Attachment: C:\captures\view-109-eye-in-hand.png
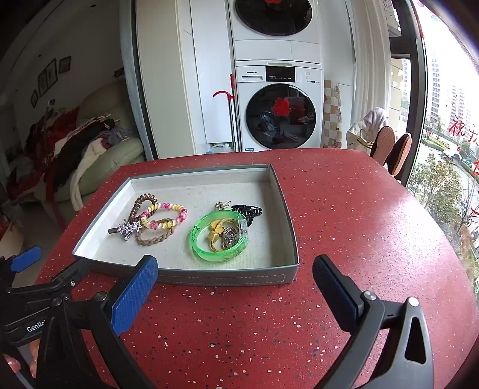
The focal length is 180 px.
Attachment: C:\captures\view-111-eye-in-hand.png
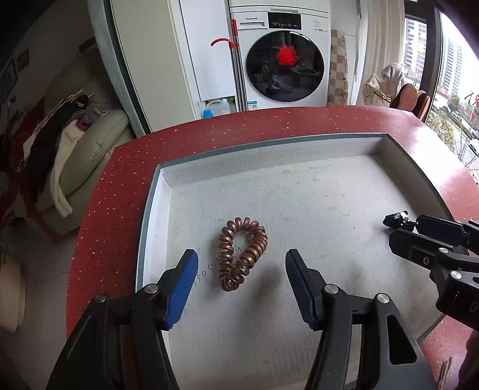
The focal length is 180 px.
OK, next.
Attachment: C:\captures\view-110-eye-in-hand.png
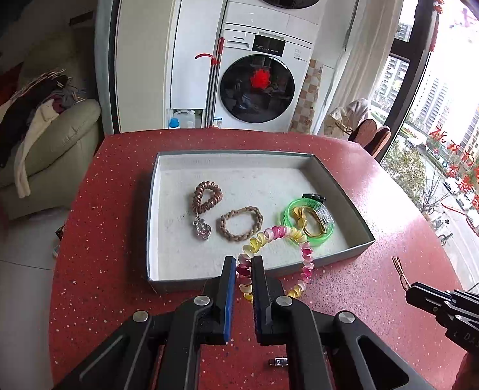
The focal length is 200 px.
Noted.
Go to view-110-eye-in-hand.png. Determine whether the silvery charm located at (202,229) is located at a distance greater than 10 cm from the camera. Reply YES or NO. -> YES
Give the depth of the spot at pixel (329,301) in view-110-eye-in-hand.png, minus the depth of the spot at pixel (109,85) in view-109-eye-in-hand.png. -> -88.0 cm
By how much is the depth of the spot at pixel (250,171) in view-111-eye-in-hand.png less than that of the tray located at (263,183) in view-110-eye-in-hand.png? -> 13.2 cm
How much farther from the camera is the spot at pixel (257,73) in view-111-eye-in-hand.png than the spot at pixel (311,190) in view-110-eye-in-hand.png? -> 55.1 cm
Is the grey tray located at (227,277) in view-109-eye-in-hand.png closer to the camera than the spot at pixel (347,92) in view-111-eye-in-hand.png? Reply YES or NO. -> YES
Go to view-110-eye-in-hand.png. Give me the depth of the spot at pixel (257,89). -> 117.6 cm
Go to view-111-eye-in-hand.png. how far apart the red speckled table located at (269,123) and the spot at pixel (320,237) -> 20.3 cm
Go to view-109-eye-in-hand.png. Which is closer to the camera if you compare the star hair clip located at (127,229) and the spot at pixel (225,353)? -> the spot at pixel (225,353)
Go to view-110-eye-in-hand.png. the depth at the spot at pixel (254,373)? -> 13.2 cm
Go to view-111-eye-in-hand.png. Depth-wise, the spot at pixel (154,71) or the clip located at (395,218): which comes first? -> the clip located at (395,218)
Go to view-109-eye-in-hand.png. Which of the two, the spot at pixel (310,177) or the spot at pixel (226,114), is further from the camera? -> the spot at pixel (226,114)
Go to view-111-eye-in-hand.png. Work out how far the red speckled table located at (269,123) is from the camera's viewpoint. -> 27.2 cm
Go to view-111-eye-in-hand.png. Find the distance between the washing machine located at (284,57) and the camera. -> 81.0 cm
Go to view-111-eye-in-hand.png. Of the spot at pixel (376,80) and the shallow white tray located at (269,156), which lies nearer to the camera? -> the shallow white tray located at (269,156)
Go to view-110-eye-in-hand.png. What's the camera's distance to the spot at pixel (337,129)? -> 105.3 cm
